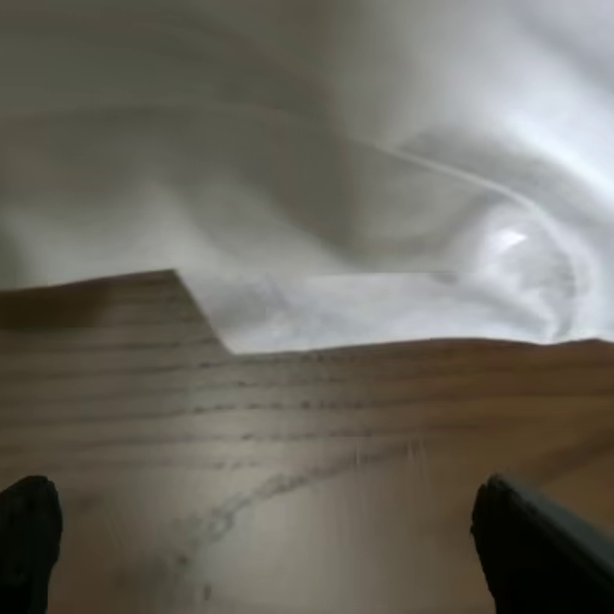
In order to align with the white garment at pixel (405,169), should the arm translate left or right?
I'd say right.

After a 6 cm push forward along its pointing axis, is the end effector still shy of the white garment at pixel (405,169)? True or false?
True

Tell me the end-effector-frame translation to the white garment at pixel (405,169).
It's 3.7 cm right, 4.0 cm up and 8.1 cm forward.

